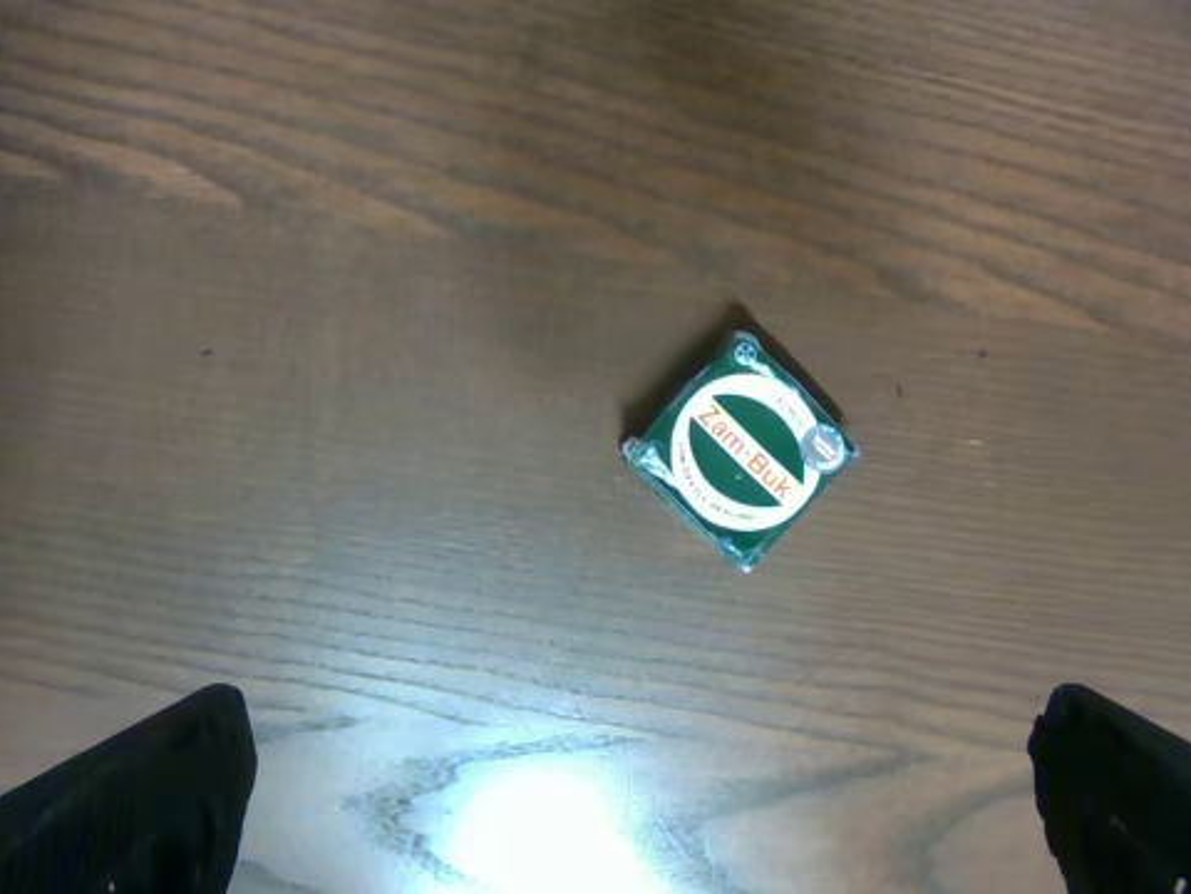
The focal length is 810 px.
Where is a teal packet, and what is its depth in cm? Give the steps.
Position in the image: (745, 448)
Opposite edges: (682, 391), (803, 512)
Span in the image = sqrt((803 - 682)^2 + (512 - 391)^2) = 171 px
True span: about 6.2 cm
Distance = focal length * true span / span in the image = 810 * 6.2 / 171 = 29.4 cm
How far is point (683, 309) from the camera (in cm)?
31.1
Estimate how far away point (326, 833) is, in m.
0.296
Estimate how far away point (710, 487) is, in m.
0.289
